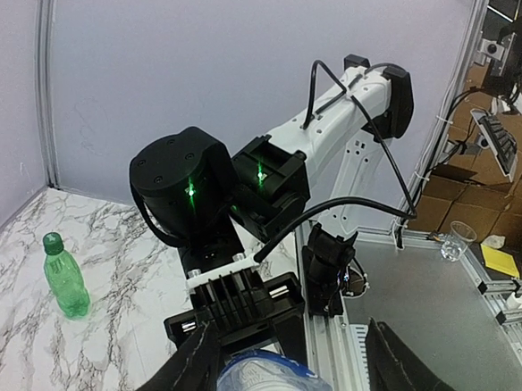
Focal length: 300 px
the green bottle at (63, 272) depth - 347 millimetres
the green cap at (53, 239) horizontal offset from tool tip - Left 334 millimetres
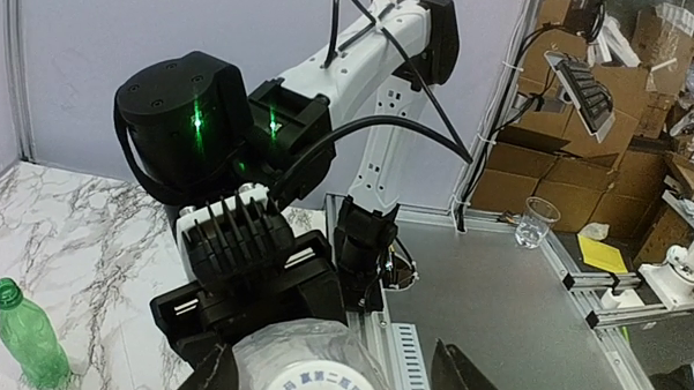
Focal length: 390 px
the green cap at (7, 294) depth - 271 millimetres
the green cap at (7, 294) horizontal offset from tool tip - Left 314 millimetres
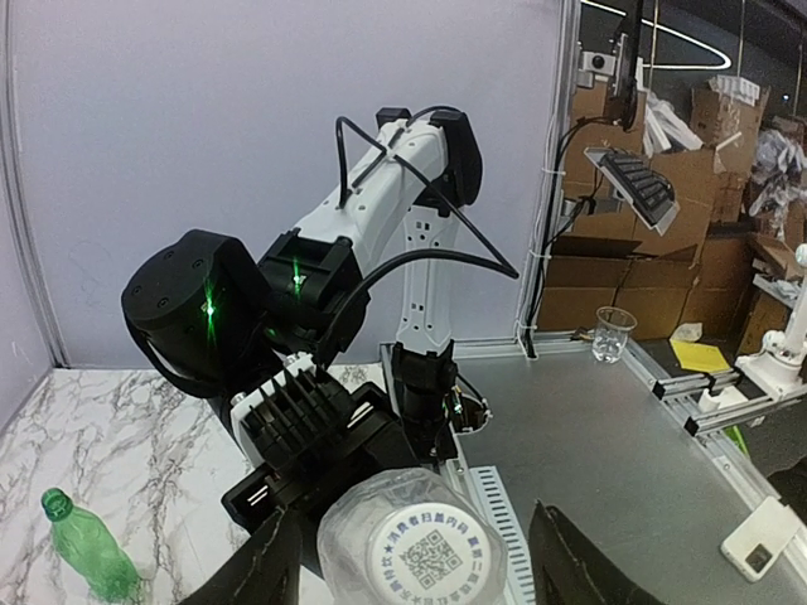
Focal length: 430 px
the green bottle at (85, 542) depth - 282 millimetres
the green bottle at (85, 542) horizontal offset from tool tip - Left 314 millimetres
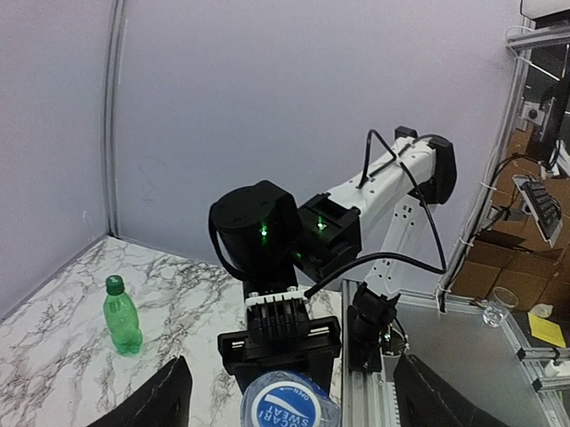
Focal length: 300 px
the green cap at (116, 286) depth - 410 millimetres
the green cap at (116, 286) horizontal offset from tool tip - Left 275 millimetres
